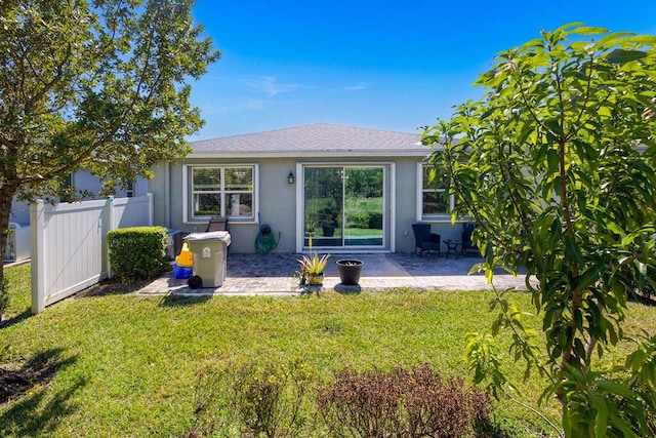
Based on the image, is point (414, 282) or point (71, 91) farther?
point (414, 282)

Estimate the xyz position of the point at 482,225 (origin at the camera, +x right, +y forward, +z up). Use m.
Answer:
(0.91, 2.05, -0.04)

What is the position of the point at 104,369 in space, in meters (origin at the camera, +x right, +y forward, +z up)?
(-2.46, 3.83, -1.65)

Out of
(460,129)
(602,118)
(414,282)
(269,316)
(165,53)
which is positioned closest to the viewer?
(602,118)

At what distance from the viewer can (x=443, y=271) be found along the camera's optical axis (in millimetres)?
8695

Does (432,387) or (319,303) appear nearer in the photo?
(432,387)

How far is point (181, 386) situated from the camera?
3.49 metres

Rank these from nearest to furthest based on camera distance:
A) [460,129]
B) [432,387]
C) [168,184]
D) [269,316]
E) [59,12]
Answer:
[460,129] < [432,387] < [59,12] < [269,316] < [168,184]

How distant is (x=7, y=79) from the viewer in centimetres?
380

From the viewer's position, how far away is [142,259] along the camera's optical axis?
7434 mm

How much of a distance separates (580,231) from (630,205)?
235 millimetres

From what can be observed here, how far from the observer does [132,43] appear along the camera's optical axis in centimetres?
423

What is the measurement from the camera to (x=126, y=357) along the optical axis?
409cm

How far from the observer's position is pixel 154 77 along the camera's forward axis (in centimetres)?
436

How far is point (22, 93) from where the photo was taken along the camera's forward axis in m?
3.91

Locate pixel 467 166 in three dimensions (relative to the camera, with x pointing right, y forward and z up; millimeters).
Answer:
(839, 2092, 313)

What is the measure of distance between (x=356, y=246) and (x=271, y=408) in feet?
29.8

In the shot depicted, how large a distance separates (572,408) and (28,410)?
414cm

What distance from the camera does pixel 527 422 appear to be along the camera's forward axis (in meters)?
2.97

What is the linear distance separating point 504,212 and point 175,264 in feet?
24.4

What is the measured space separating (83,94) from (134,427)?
351 cm

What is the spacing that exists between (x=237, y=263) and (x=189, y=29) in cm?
651

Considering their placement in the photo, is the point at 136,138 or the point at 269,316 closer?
the point at 136,138
